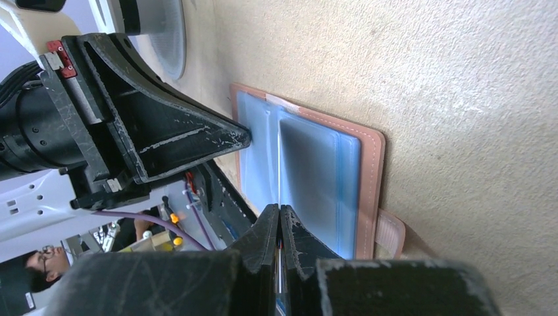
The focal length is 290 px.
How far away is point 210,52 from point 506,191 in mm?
244

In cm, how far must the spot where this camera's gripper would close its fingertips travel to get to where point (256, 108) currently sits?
9.3

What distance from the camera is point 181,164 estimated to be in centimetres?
21.4

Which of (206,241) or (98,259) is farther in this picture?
(206,241)

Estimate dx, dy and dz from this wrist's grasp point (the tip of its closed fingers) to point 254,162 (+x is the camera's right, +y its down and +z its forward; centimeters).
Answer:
(-2.3, -2.6, 9.0)

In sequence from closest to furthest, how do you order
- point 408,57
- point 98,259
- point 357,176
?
1. point 98,259
2. point 408,57
3. point 357,176

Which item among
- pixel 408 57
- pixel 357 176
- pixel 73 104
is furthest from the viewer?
pixel 73 104

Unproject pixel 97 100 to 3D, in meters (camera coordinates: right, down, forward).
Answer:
(-0.115, -0.038, 0.174)

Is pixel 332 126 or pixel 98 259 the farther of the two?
pixel 332 126

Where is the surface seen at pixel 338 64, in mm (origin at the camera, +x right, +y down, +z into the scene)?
(26, -46, 136)

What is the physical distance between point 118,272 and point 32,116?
21.0 centimetres

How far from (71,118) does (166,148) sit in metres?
0.060

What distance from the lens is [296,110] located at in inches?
6.85

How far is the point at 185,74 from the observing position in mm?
349

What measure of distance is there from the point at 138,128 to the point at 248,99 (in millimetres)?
81

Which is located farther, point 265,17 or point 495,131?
point 265,17

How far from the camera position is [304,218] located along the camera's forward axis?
197 mm

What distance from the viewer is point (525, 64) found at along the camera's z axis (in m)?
0.079

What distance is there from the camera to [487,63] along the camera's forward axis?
0.281 ft

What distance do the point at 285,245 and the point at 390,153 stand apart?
0.067 m

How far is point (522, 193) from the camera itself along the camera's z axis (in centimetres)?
8.8

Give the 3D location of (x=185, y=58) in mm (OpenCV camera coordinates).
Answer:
(-113, -119, 326)

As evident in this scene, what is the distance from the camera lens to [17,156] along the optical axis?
18.5cm

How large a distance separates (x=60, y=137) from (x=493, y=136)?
23.3 cm

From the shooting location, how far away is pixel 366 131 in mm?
133

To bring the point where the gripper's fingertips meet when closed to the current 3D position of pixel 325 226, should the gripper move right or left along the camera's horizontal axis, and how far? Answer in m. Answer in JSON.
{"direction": "right", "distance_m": 0.028}

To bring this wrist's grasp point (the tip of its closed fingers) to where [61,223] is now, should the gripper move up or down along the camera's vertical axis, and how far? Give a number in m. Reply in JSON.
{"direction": "down", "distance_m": 0.096}
